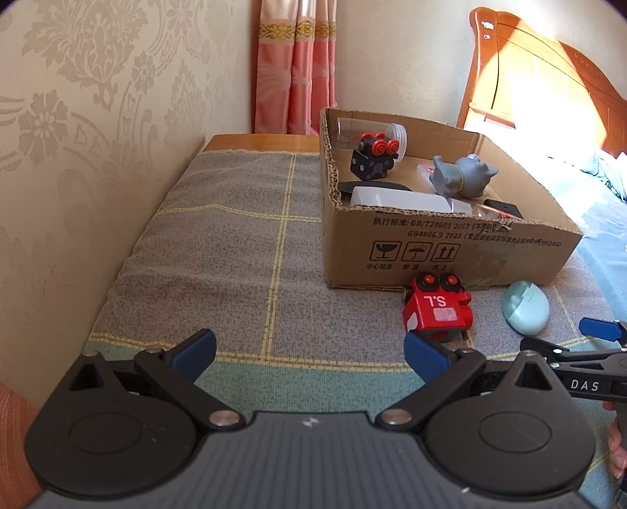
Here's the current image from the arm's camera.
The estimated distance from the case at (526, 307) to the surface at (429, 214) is 13.3 centimetres.
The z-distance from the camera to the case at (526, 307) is 20.0 centimetres.
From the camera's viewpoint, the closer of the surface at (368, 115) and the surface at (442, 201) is the surface at (442, 201).
